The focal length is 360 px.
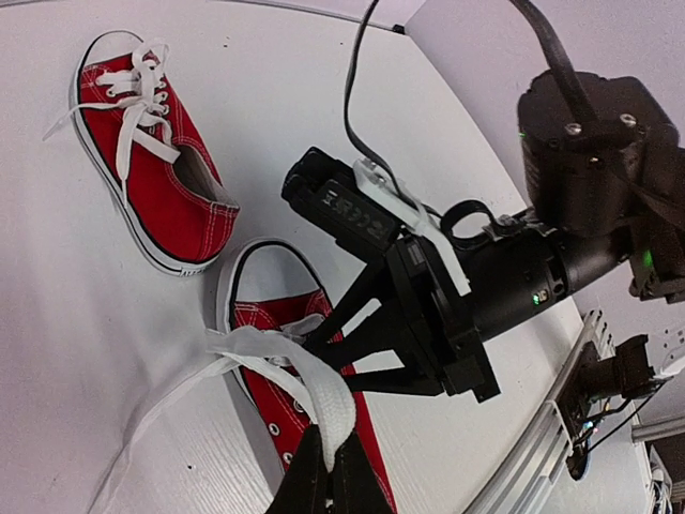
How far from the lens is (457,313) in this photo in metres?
0.148

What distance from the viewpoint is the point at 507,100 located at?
62.4cm

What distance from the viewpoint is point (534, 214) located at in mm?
170

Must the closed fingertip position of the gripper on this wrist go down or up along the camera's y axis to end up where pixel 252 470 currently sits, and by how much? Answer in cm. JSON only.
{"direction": "down", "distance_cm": 10.1}

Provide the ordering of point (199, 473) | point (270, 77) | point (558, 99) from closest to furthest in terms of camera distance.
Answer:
point (558, 99), point (199, 473), point (270, 77)

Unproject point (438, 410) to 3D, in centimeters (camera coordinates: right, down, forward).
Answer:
(10.2, 15.5, 32.1)

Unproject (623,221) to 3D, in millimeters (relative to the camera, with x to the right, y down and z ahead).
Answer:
(126, -13, 123)

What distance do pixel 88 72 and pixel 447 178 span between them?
46.1 centimetres

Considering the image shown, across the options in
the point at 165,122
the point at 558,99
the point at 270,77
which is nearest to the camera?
the point at 558,99

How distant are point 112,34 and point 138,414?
1.048ft

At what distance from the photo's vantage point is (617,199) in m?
0.112

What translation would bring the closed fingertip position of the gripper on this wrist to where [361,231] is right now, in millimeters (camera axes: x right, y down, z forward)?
(12, -60, 63)

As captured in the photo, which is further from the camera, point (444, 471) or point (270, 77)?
point (270, 77)

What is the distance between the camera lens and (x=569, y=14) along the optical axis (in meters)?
0.475

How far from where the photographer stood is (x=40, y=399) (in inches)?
6.49

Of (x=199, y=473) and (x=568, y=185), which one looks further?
(x=199, y=473)

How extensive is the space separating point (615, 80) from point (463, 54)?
673mm

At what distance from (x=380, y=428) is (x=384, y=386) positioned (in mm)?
118

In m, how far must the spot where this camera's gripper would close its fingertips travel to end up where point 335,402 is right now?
0.026

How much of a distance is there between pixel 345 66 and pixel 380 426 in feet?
1.557

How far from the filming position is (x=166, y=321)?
9.21 inches

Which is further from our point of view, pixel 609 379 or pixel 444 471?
pixel 609 379

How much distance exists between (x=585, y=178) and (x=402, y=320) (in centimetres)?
10.0

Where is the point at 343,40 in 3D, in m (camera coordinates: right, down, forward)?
(0.016, -0.349, 0.537)

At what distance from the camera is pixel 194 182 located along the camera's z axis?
0.755ft

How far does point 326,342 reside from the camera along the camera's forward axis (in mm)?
212

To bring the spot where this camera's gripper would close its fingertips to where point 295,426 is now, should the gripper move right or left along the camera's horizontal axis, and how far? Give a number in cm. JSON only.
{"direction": "left", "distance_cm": 2.3}
